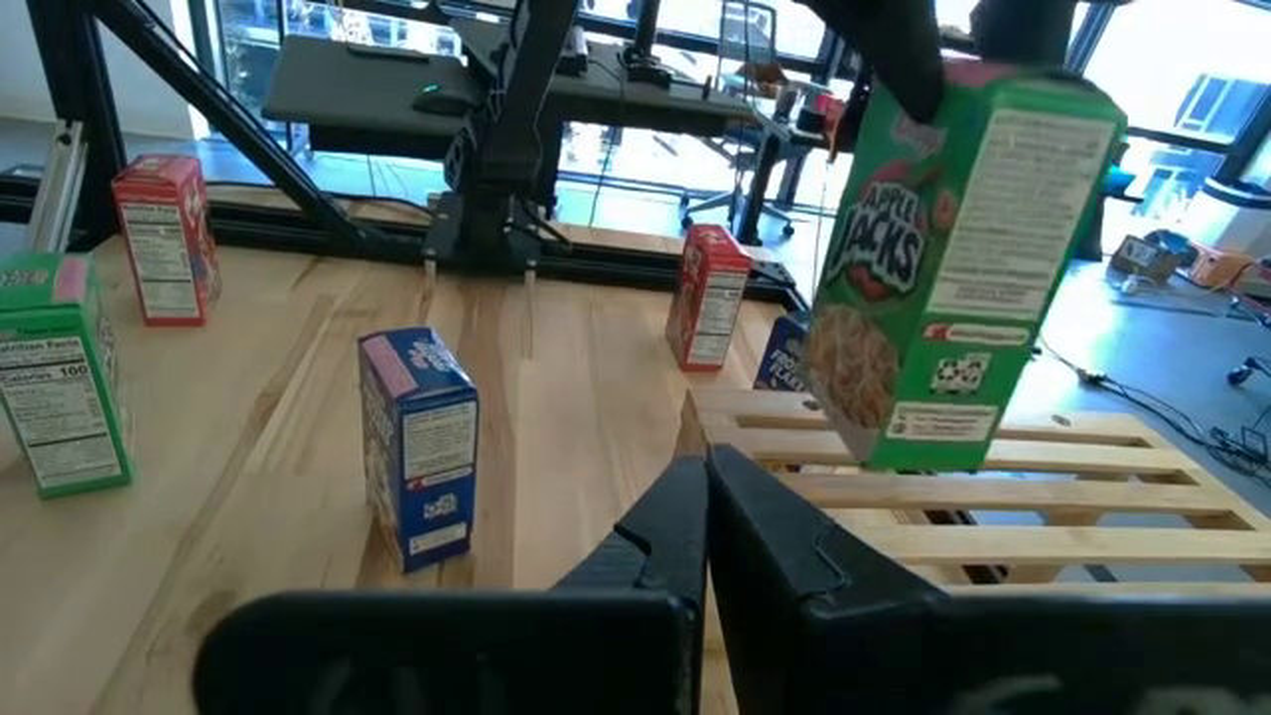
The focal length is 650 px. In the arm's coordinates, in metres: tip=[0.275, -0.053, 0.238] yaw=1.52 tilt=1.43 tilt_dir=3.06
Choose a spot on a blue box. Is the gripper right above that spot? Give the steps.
Blue box: pixel (422, 424)
Spot straight below the gripper: below the picture
Gap right in the picture ≈ -0.099 m
Gap up in the picture ≈ 0.182 m
Picture right, in the arm's axes = (cos(yaw), sin(yaw)) = (cos(1.52), sin(1.52)) = (0.051, 0.999)
Picture up, in the arm's axes = (-sin(yaw), cos(yaw)) = (-0.999, 0.051)
Move = gap right · picture right + gap up · picture up = -0.099 · (0.051, 0.999) + 0.182 · (-0.999, 0.051) = (-0.187, -0.090) m
Target = tip + move = (0.275, -0.053) + (-0.187, -0.090) = (0.088, -0.143) m
Distance to move = √((-0.187)² + (-0.090)²) = 0.208 m
Lined up (within 0.02 m)? 0.208 ≥ 0.02, so no
